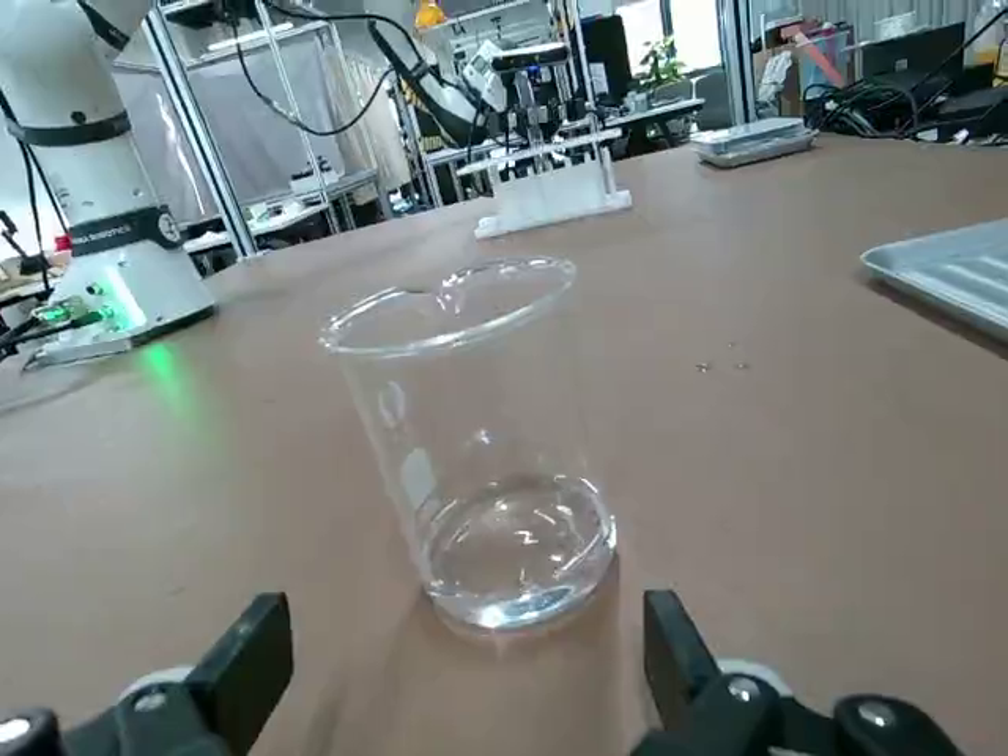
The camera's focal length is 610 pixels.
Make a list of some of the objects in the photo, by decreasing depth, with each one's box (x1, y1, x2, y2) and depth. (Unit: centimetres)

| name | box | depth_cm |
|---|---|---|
| black computer monitor | [863, 22, 965, 79] | 102.0 |
| gray metal tray | [862, 219, 1008, 340] | 34.2 |
| clear glass beaker | [323, 258, 616, 630] | 18.4 |

